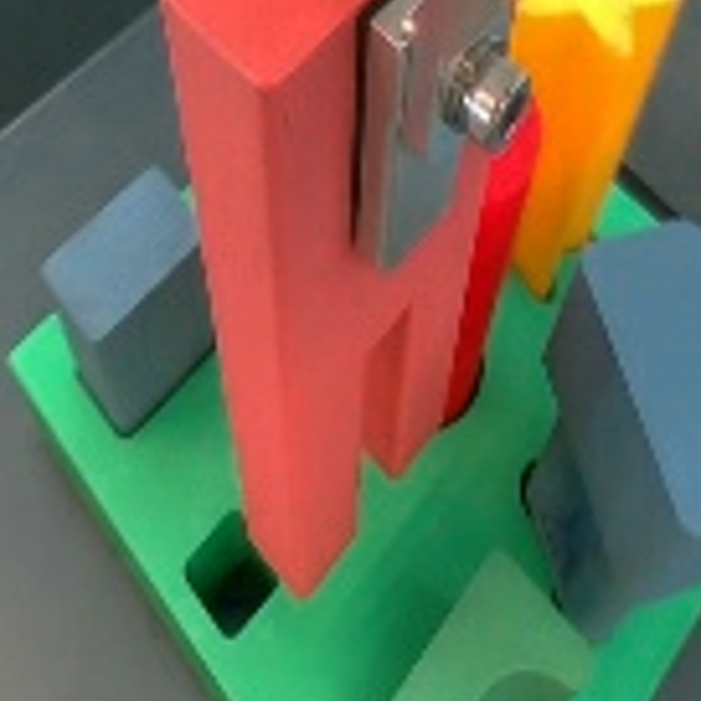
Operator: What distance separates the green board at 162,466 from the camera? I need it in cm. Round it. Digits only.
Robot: 29
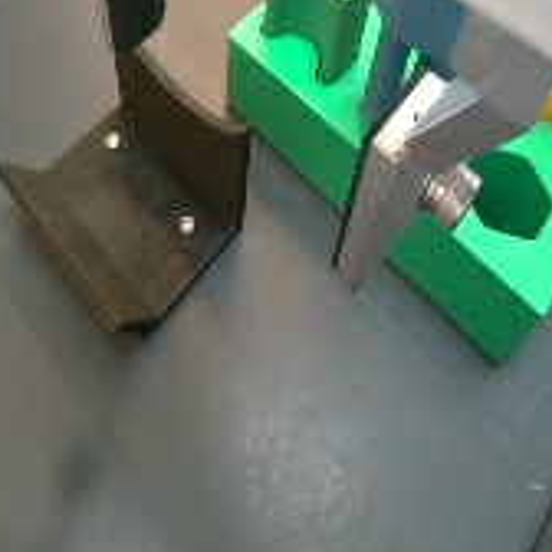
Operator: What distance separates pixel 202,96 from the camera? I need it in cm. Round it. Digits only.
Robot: 39
